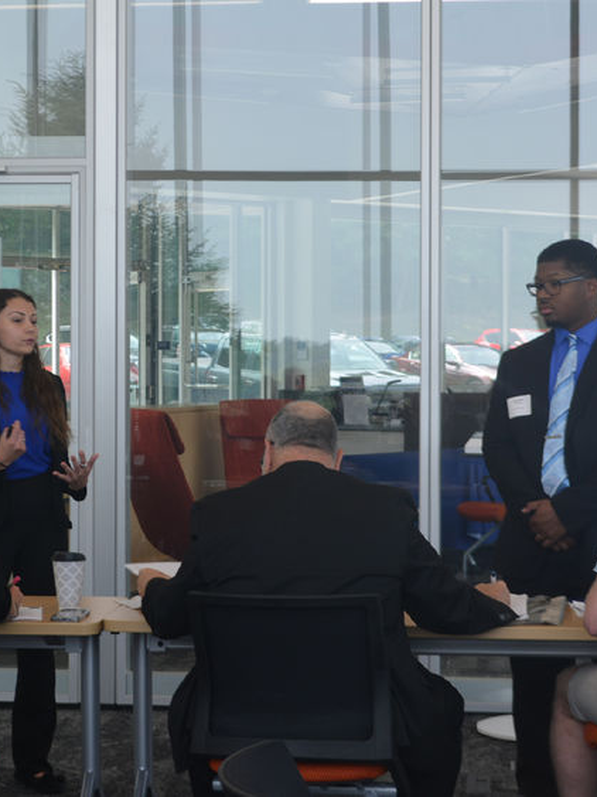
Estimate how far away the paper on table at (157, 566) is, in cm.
361.6
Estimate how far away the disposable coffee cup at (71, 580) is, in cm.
343.2
